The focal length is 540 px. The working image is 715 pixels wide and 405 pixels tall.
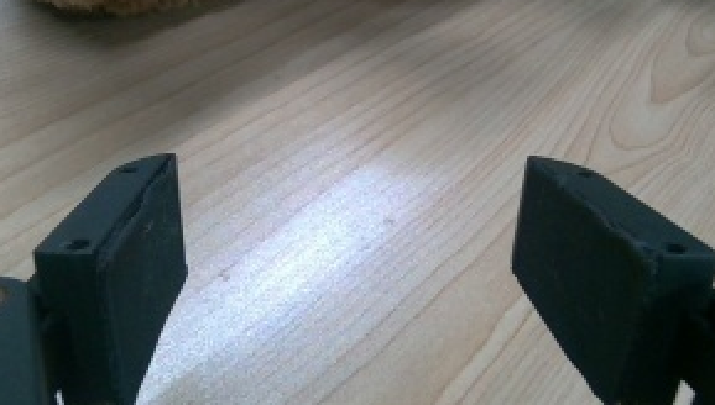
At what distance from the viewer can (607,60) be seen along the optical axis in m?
0.259

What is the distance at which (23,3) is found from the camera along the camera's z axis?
0.190 meters

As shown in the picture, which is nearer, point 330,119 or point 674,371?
point 674,371

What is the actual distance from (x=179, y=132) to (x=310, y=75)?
0.188 feet

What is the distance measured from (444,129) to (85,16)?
143 millimetres

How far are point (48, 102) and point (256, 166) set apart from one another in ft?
0.235

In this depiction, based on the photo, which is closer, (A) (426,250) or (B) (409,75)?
(A) (426,250)

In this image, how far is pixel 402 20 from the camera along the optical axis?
0.239 meters

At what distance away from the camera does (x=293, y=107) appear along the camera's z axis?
0.193 m

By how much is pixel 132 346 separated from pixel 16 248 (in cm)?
8.3

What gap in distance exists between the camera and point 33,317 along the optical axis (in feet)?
0.214

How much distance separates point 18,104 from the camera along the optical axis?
0.539 ft

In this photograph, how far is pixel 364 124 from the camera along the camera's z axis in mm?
197

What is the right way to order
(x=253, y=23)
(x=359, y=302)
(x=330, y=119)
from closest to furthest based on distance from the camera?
(x=359, y=302) → (x=330, y=119) → (x=253, y=23)

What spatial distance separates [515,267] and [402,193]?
69 mm

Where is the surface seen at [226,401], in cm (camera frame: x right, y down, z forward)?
(-3.3, 4.9, 13.0)

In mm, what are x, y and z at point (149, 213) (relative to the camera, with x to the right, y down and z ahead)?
(-35, 2, 88)

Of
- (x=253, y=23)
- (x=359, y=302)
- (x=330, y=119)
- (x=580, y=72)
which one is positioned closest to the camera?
(x=359, y=302)

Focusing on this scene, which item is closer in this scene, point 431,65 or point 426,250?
point 426,250

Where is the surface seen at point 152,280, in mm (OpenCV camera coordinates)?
(-35, 13, 89)

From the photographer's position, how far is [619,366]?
0.267 feet

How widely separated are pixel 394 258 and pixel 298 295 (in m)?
0.033

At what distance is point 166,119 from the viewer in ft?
0.577
